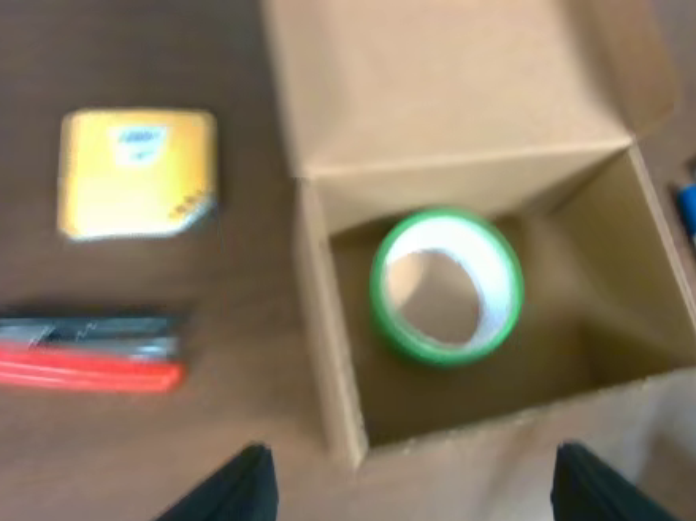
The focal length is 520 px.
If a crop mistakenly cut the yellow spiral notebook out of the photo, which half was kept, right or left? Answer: right
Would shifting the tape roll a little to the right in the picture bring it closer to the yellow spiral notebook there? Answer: no
